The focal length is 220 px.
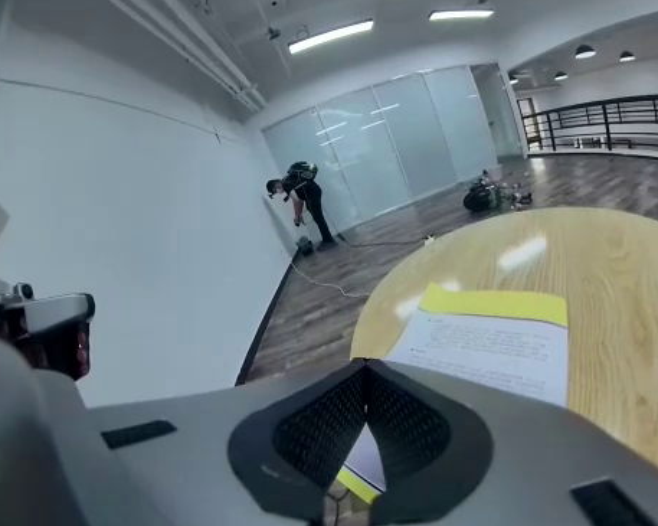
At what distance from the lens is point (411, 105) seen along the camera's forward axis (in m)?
3.486

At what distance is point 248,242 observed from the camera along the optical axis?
8.433 ft

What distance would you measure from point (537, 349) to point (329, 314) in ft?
5.647

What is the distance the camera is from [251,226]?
2.774m

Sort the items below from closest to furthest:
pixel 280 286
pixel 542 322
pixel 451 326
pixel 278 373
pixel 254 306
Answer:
pixel 542 322 → pixel 451 326 → pixel 278 373 → pixel 254 306 → pixel 280 286

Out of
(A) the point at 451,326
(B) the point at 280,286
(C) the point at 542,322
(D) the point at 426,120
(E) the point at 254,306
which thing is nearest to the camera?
(C) the point at 542,322

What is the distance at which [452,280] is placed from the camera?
337mm

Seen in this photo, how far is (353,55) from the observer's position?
3157 mm

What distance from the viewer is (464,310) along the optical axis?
261 millimetres

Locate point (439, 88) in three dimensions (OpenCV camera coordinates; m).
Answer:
(2.100, -3.536, 3.299)

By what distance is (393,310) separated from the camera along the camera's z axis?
342mm

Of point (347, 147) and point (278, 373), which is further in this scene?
point (347, 147)

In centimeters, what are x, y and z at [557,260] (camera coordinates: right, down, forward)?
(35.7, -0.2, 23.3)

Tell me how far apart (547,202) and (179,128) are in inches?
157.21

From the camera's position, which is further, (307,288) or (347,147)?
(347,147)

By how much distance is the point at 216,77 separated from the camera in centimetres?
213.8

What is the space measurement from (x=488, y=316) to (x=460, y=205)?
125.04 inches

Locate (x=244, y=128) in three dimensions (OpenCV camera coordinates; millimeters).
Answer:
(-1684, -2509, 3728)

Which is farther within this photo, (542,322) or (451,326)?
(451,326)

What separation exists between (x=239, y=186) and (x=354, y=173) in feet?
7.162

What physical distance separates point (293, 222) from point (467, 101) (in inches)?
174.52

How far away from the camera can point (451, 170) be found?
3.875 m

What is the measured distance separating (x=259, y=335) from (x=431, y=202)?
11.195 feet
